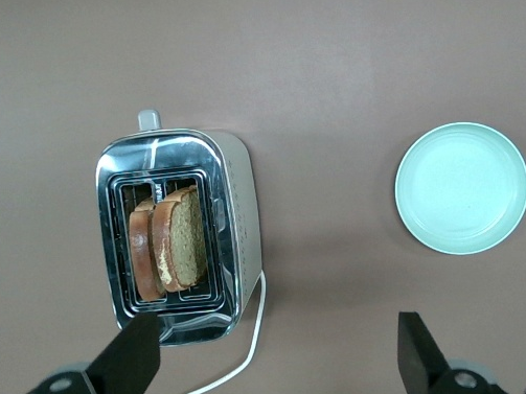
The toaster is the target; the vertical direction the slice needs to travel in the image is up.
The gripper lines up with the slice by moving to the left.
The toaster is, relative to the gripper in this image, on the left.
